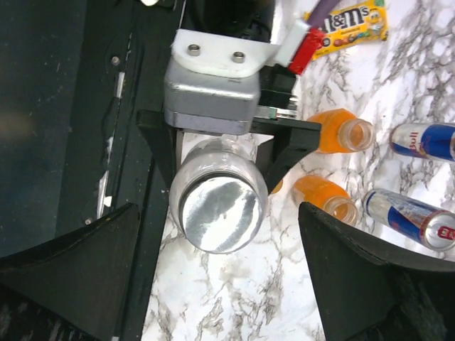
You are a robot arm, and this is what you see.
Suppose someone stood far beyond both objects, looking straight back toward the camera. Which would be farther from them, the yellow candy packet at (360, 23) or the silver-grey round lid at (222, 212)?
the silver-grey round lid
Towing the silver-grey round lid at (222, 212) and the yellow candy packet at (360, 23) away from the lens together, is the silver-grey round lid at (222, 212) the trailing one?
yes
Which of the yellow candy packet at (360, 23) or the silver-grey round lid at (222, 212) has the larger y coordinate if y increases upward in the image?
the yellow candy packet
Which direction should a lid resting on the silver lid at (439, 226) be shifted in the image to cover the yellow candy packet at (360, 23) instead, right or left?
left
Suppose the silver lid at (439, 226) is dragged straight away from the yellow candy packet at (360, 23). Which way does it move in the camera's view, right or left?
right
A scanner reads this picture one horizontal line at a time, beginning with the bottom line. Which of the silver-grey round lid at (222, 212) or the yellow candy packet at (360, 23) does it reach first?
the silver-grey round lid
